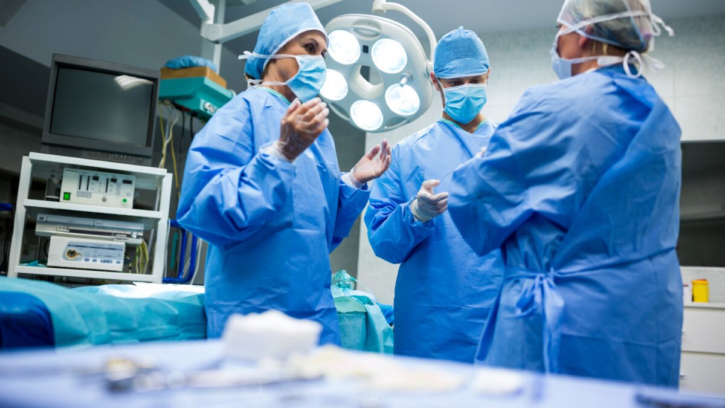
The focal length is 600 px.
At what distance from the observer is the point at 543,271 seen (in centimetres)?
121

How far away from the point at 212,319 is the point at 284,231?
0.28 m

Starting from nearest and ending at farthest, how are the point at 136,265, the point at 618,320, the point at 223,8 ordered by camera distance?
the point at 618,320, the point at 136,265, the point at 223,8

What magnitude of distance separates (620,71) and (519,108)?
25 cm

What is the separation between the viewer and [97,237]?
291cm

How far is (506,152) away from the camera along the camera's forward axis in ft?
4.16

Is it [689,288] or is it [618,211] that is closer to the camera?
[618,211]

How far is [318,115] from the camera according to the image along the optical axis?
1.37 m

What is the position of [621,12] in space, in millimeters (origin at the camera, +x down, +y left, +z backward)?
(-416, -566, -1304)

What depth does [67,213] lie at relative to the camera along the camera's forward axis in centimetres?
303

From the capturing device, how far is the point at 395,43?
240cm

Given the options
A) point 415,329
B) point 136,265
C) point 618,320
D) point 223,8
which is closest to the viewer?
point 618,320

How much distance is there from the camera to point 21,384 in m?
0.60

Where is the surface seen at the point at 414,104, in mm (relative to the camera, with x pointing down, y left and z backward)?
(-416, -218, -2492)

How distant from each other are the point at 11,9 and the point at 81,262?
1.45 m

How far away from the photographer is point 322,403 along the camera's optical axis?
591 millimetres

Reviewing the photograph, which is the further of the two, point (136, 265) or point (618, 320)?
point (136, 265)

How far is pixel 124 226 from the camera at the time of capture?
297 cm

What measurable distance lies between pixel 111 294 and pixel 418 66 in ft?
4.73

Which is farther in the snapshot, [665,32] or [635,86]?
[665,32]

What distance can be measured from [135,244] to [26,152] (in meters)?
2.51

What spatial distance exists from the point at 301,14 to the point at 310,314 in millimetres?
891

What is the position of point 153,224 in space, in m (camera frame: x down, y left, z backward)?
(0.11, 1.12, -3.19)
